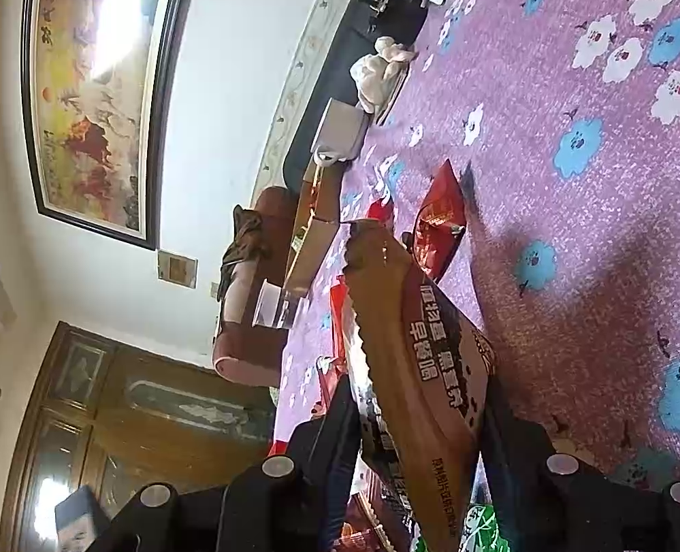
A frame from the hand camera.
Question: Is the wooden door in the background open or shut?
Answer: The wooden door appears to be shut.

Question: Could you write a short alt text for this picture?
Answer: A gripper holds a brown snack packet above a purple floral tablecloth in a room with a framed picture on the wall.

Question: What's the z-distance of the point at (412, 355) from the camera? Round it.
Answer: 0.1 m

Question: What's the camera's distance to the surface at (303, 122)? Round it.
Answer: 1.7 m

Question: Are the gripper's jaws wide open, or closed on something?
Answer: The gripper is closed around a packet.

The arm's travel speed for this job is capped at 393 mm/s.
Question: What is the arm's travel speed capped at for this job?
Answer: 393 mm/s

Question: What is the distance between the camera and the surface at (101, 102)? Round it.
Answer: 1.8 m

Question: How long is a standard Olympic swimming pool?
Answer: 50 metres

